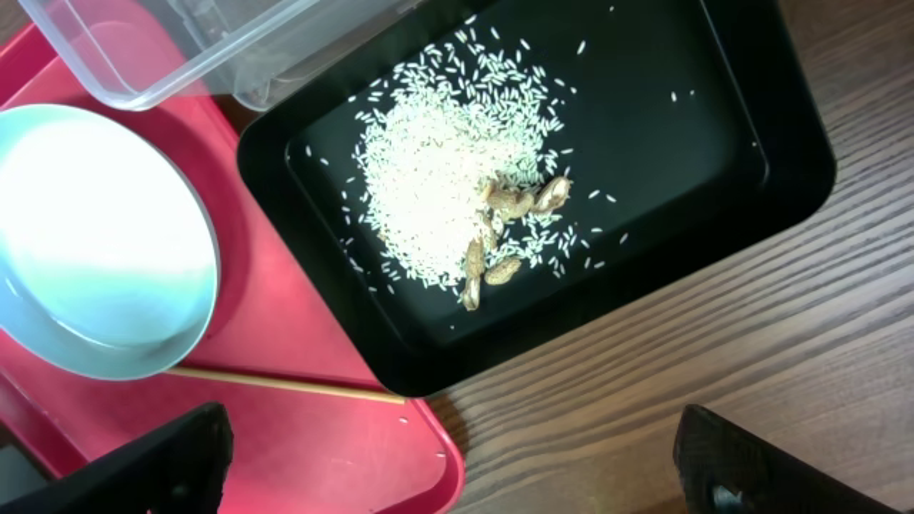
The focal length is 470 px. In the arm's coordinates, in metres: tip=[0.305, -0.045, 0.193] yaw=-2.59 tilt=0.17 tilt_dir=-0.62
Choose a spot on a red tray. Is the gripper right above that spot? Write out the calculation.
Red tray: at (334, 454)
Going straight down, the gripper lands at: (475, 226)
Gap right in the picture ~ -0.105 m
Gap up in the picture ~ -0.183 m
Picture right, in the arm's axes = (cos(yaw), sin(yaw)) = (cos(-2.59), sin(-2.59)) = (-0.852, -0.524)
Picture up, in the arm's axes = (-sin(yaw), cos(yaw)) = (0.524, -0.852)
Move = gap right * picture right + gap up * picture up = -0.105 * (-0.852, -0.524) + (-0.183) * (0.524, -0.852) = (-0.006, 0.211) m
Target = tip + move = (0.305, -0.045) + (-0.006, 0.211) = (0.299, 0.166) m
Length of the move = sqrt((-0.006)**2 + 0.211**2) = 0.211 m
Lined up (within 0.02 m)? 0.211 >= 0.02, so no
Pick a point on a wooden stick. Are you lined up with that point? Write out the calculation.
Wooden stick: at (300, 386)
Going straight down, the gripper lands at: (475, 226)
Gap right in the picture ~ -0.125 m
Gap up in the picture ~ -0.123 m
Picture right, in the arm's axes = (cos(yaw), sin(yaw)) = (cos(-2.59), sin(-2.59)) = (-0.852, -0.524)
Picture up, in the arm's axes = (-sin(yaw), cos(yaw)) = (0.524, -0.852)
Move = gap right * picture right + gap up * picture up = -0.125 * (-0.852, -0.524) + (-0.123) * (0.524, -0.852) = (0.042, 0.170) m
Target = tip + move = (0.305, -0.045) + (0.042, 0.170) = (0.347, 0.125) m
Length of the move = sqrt(0.042**2 + 0.170**2) = 0.175 m
Lined up (within 0.02 m)? 0.175 >= 0.02, so no
